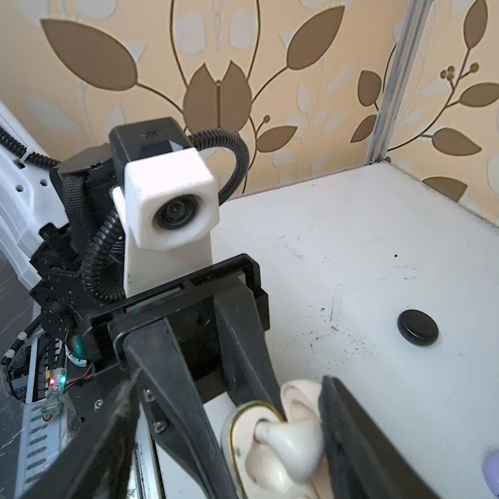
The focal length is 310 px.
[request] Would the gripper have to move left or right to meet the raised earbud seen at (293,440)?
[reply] Right
